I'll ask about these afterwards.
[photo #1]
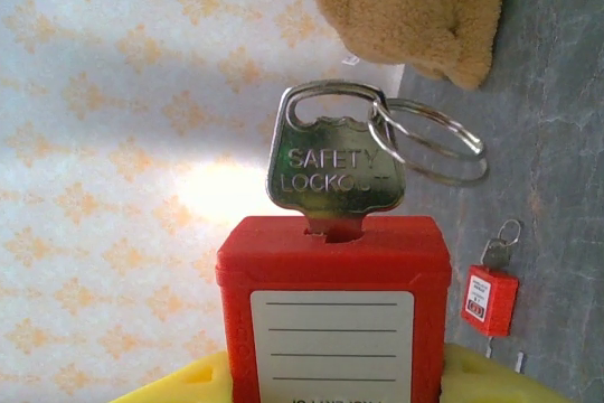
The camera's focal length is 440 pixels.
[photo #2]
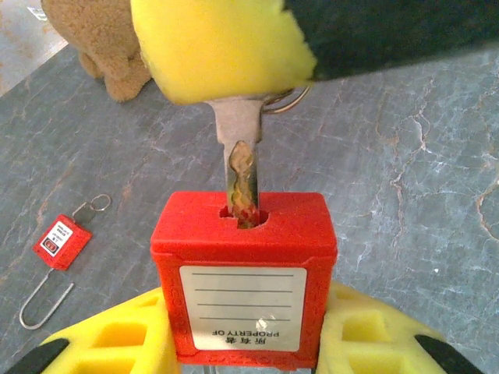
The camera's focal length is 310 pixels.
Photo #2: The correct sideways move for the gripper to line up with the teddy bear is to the left.
